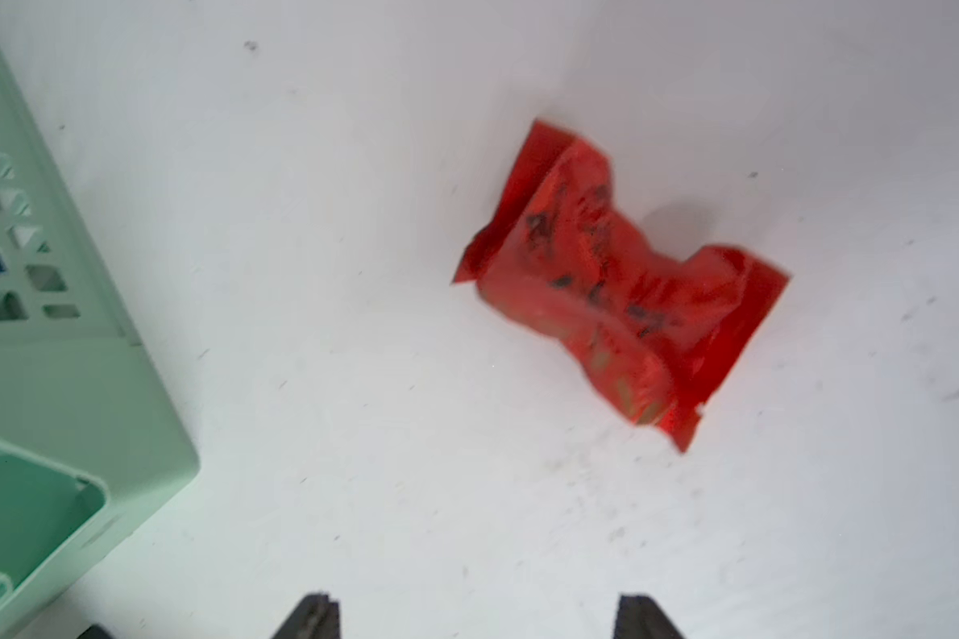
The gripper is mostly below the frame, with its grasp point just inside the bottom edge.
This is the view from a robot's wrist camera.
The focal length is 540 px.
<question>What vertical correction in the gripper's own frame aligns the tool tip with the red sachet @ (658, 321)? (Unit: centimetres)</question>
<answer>You'd move 2.6 cm up.</answer>
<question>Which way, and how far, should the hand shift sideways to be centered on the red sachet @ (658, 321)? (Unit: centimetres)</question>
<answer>That's 4.9 cm right.</answer>
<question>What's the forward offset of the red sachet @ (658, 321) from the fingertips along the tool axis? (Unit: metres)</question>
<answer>About 0.060 m along the axis.</answer>
